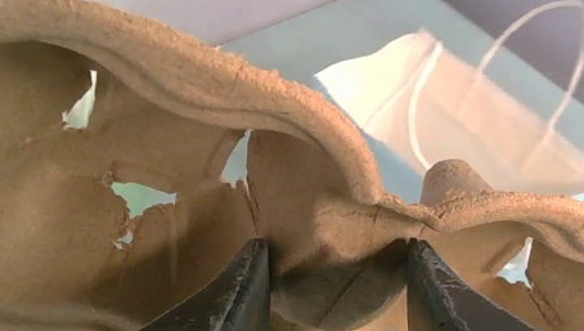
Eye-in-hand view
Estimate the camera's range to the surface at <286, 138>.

roughly 5.3 in

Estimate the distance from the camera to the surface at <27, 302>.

roughly 5.9 in

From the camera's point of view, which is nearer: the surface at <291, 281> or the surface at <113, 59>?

the surface at <113, 59>

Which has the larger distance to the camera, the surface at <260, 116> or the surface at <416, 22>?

the surface at <416, 22>

